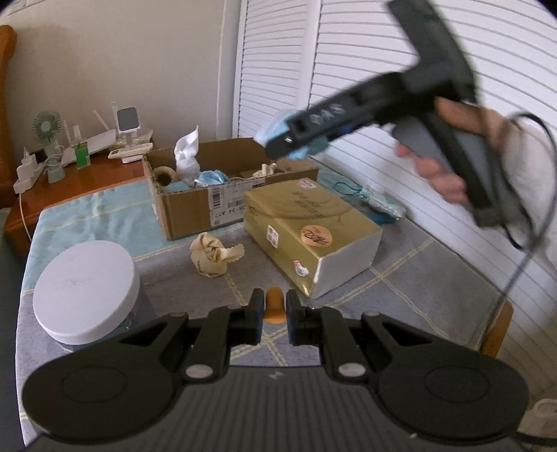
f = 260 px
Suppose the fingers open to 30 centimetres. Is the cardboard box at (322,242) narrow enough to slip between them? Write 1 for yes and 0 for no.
1
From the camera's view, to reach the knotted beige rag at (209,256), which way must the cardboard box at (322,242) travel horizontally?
left
